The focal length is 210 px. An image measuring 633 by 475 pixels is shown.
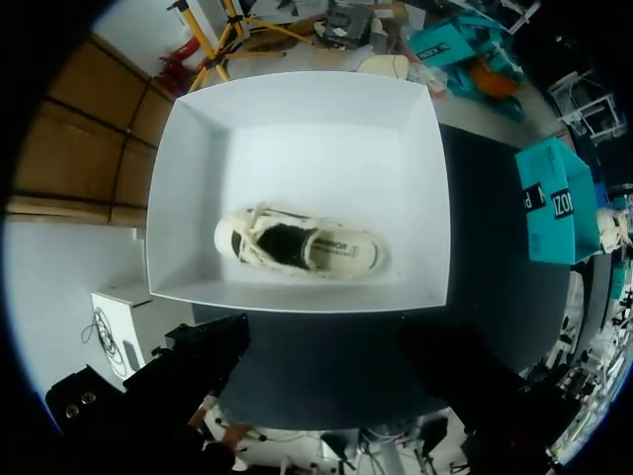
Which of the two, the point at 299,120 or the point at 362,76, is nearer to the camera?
the point at 362,76

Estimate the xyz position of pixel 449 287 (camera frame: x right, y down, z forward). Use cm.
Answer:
(24.4, 8.4, 34.4)

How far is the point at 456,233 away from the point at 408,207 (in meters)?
0.124

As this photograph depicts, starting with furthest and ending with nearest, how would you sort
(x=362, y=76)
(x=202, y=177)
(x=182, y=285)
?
1. (x=202, y=177)
2. (x=182, y=285)
3. (x=362, y=76)

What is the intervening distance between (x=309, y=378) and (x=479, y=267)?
410mm

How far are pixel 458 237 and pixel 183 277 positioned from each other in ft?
1.641

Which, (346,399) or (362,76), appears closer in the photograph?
(362,76)

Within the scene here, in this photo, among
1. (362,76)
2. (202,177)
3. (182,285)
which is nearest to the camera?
(362,76)

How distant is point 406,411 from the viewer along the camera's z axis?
1.131 feet

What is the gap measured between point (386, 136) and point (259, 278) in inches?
13.65

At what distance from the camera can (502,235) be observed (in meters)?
0.343

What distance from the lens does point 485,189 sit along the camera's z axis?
1.127 ft

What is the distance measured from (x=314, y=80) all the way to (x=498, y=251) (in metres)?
0.486

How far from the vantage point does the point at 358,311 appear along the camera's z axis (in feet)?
0.696

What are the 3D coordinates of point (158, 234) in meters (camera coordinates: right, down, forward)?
(-0.229, -0.014, 0.226)

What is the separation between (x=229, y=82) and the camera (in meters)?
0.208

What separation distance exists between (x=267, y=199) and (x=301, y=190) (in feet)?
0.195

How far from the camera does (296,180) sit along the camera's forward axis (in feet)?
1.126

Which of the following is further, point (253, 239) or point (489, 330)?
point (489, 330)

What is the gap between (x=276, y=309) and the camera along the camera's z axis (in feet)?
0.691

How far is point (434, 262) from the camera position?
23.5 cm

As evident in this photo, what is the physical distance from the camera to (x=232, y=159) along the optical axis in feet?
1.130

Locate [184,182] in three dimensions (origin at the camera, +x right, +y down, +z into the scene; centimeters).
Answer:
(-22.8, -10.1, 27.9)
